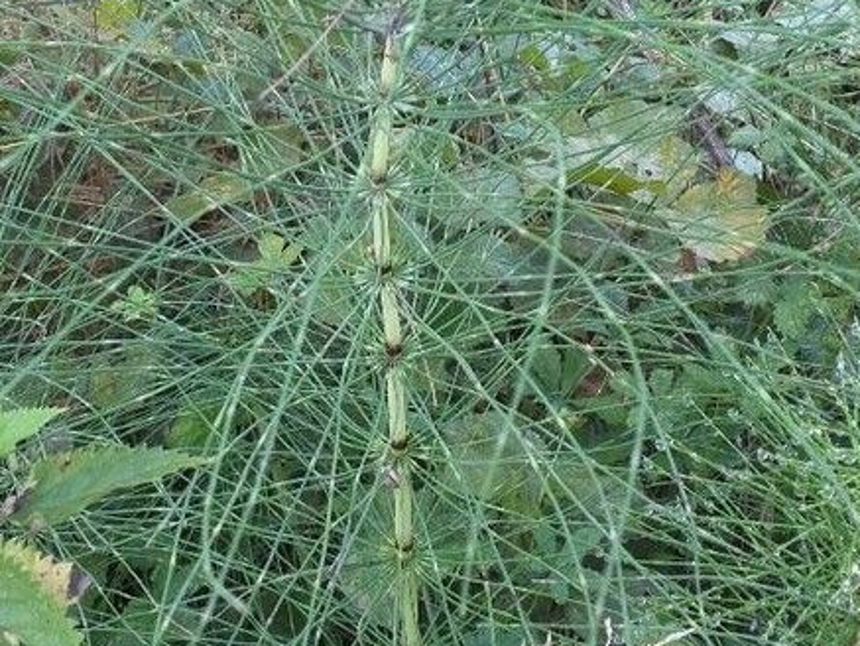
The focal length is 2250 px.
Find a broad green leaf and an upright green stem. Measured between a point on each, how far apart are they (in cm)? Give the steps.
Broad green leaf: at (95, 477), depth ≈ 109.3 cm
Upright green stem: at (398, 314), depth ≈ 113.2 cm
Gap across the image ≈ 16.7 cm
Depth gap = 113.2 − 109.3 = 3.9 cm
Straight-line distance = √(gap across the image² + depth gap²) = √(16.7² + 3.9²) = 17.1 cm
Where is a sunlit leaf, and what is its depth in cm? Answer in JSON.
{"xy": [20, 619], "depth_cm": 103.7}
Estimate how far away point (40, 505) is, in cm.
109.7
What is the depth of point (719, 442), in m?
1.397
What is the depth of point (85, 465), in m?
1.100
